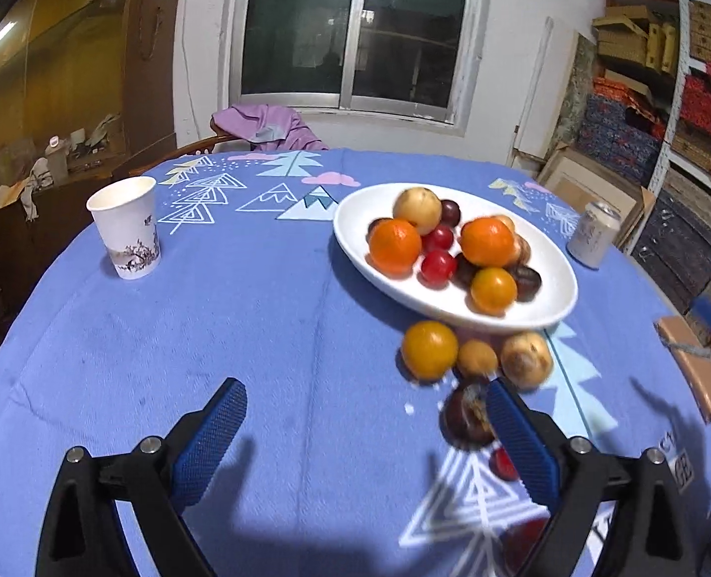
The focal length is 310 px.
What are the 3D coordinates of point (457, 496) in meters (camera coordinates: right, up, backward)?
(0.056, -0.116, -0.135)

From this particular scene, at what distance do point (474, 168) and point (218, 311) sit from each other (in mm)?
596

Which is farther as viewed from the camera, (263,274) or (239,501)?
(263,274)

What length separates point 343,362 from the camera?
203mm

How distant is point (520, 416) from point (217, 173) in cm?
52.9

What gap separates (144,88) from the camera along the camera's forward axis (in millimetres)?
768

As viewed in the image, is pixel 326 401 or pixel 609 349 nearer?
pixel 326 401

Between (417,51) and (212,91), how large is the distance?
981mm

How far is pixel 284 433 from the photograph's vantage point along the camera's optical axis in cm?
15.9

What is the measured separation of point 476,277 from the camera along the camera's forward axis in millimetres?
233

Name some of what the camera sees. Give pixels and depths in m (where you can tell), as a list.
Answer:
- plate (543, 309): 0.247 m
- tabletop (220, 329): 0.213 m
- dark window (355, 35)
- tablecloth (270, 329): 0.219 m

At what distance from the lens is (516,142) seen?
1312 mm

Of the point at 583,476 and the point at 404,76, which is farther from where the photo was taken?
the point at 404,76

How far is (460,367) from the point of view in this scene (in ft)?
0.64

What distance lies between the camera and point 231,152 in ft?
1.77

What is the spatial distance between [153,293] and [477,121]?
1540 mm

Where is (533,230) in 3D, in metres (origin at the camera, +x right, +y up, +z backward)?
(0.222, 0.075, -0.334)

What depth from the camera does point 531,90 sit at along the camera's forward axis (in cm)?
111.4
